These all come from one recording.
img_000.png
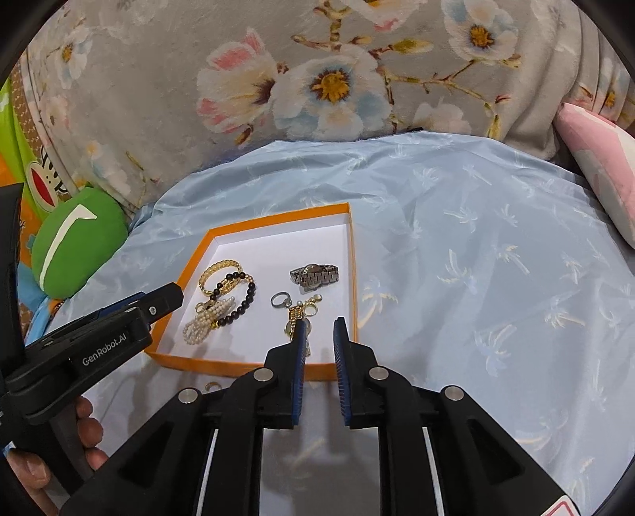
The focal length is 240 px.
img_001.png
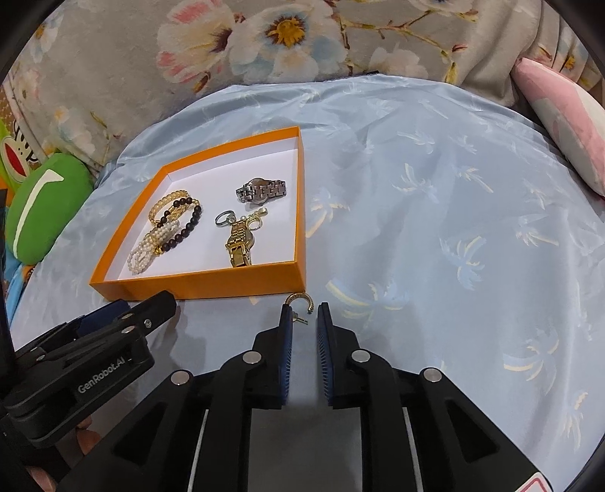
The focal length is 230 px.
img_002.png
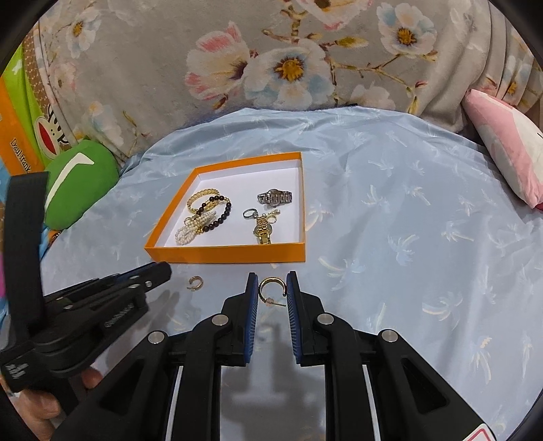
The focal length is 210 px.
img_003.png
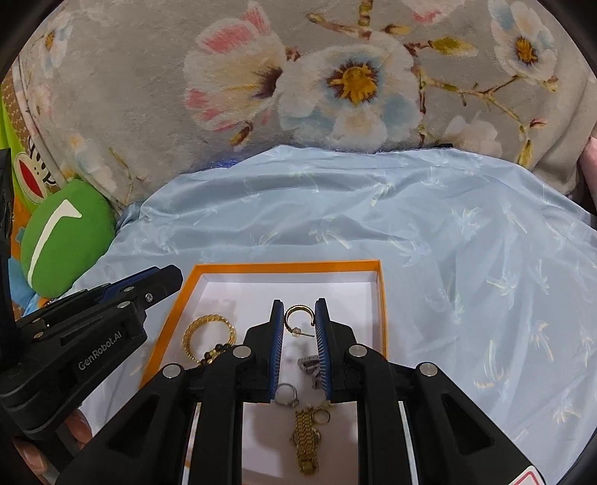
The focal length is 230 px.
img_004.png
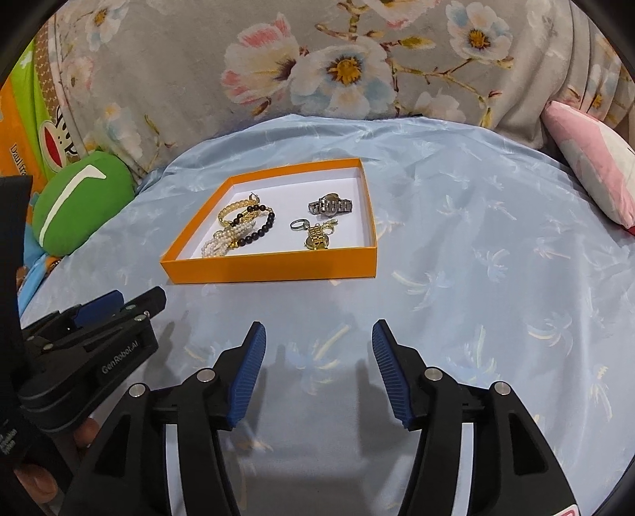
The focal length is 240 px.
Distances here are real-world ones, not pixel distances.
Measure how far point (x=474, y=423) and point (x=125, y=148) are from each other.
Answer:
80.3cm
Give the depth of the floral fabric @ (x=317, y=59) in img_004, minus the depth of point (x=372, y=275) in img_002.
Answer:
16.4cm
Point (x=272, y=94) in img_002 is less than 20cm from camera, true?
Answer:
no
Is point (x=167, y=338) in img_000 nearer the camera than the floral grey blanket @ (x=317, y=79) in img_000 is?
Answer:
yes
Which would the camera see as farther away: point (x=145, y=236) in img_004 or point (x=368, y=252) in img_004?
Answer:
point (x=145, y=236) in img_004
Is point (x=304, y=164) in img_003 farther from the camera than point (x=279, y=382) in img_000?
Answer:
yes
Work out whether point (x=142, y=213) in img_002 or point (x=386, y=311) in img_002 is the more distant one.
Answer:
point (x=142, y=213) in img_002
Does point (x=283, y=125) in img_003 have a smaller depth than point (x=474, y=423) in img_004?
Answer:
no
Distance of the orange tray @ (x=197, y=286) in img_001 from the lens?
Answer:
14.3cm
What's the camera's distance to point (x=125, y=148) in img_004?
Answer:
46.0cm
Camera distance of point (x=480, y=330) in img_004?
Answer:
14.2cm
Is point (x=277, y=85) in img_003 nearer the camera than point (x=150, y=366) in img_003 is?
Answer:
no
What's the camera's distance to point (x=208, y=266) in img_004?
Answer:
20.3cm
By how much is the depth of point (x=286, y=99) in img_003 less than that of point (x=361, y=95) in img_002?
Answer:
14.6cm
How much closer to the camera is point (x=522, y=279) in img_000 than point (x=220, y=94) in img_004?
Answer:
21.7cm
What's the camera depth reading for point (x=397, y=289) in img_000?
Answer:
22.0cm
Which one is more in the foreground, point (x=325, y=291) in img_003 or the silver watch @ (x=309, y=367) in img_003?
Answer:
the silver watch @ (x=309, y=367) in img_003
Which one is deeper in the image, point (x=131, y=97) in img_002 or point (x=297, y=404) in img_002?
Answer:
point (x=131, y=97) in img_002
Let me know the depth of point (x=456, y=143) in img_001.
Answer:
23.4cm
